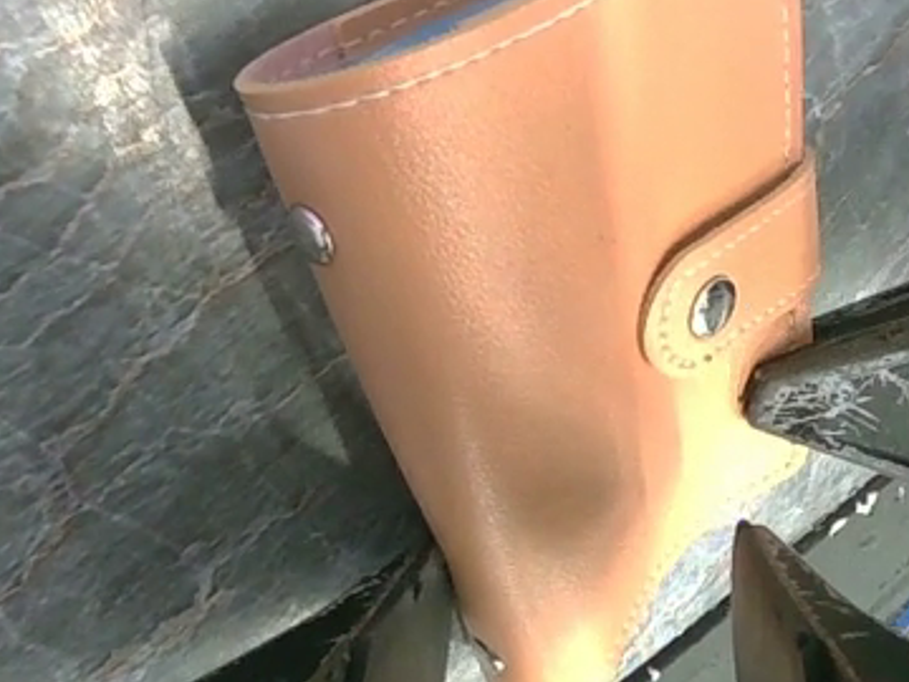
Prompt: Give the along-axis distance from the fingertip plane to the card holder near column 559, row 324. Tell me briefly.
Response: 0.8 cm forward.

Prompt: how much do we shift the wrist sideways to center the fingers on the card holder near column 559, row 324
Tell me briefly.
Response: Should be 0.3 cm left.

